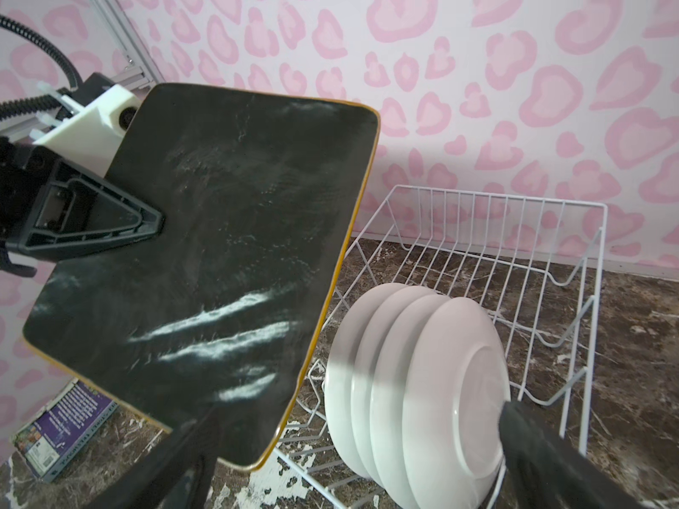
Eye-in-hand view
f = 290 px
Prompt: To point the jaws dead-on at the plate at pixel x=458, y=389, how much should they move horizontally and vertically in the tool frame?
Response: 9.0 cm right, 12.4 cm down

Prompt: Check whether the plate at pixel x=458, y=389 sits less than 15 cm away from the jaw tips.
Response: no

